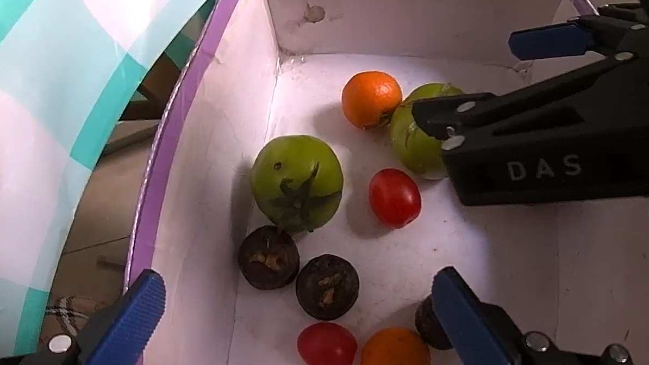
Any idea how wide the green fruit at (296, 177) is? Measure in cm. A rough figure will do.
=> ~6cm
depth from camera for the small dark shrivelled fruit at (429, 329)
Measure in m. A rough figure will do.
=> ~0.18m
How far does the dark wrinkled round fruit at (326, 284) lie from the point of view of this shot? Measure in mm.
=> ~195mm
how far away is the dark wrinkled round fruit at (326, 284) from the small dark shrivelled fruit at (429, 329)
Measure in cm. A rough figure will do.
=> ~7cm
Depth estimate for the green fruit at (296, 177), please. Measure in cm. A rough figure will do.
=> ~19cm
